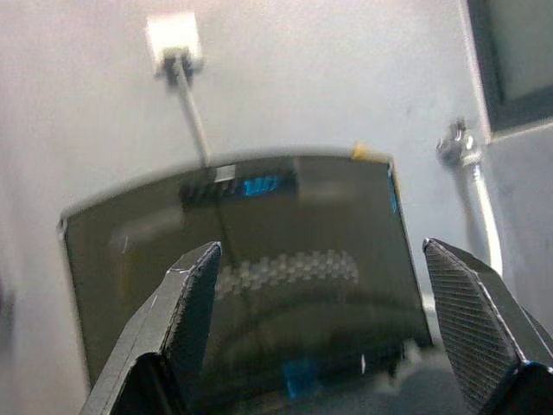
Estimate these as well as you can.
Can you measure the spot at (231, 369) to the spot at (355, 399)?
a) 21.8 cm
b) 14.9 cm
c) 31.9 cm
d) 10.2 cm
b

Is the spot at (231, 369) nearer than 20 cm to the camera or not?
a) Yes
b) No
b

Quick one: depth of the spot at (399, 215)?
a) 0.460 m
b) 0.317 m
a

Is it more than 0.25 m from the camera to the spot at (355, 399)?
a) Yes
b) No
a

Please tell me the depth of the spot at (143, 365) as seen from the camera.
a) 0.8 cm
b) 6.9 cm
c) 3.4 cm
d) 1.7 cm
b

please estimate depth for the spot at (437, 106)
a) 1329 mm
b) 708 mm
b

